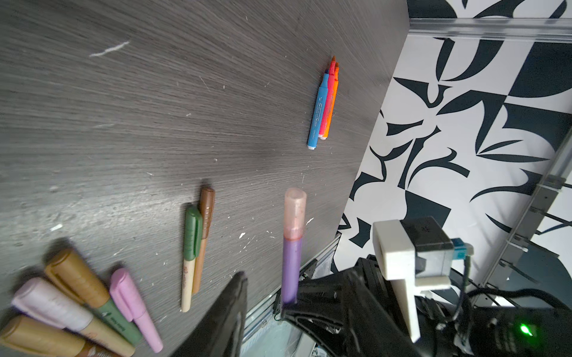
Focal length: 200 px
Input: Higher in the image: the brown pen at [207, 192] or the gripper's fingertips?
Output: The brown pen at [207, 192]
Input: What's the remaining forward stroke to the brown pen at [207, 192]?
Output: 114 millimeters
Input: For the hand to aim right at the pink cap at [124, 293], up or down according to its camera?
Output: Down
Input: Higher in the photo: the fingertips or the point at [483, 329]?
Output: The fingertips
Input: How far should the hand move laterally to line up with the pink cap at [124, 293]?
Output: Left 144 millimeters
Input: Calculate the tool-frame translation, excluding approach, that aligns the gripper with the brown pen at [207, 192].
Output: Left 87 millimeters and down 24 millimeters
